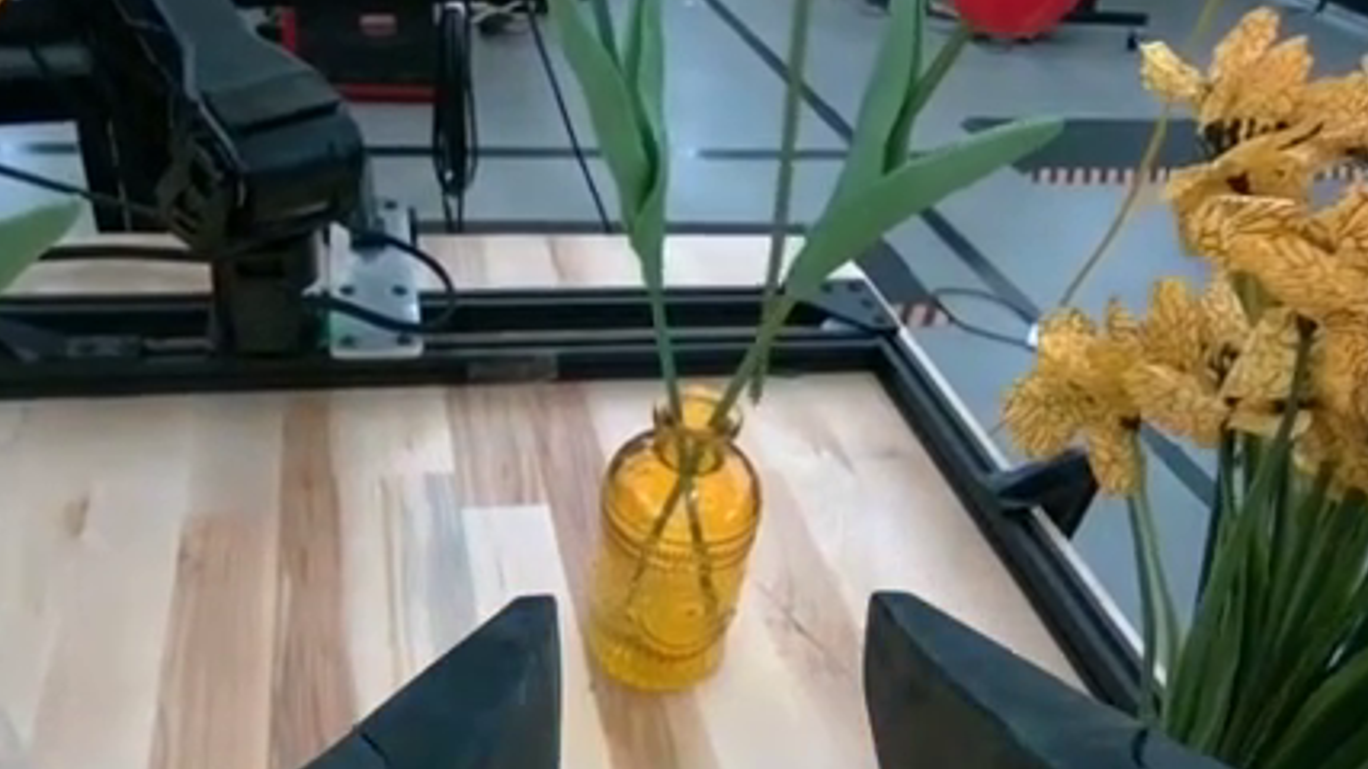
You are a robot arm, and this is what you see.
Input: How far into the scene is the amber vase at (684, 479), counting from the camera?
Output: Approximately 16.1 inches.
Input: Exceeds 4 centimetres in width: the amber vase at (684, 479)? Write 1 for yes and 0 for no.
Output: 1
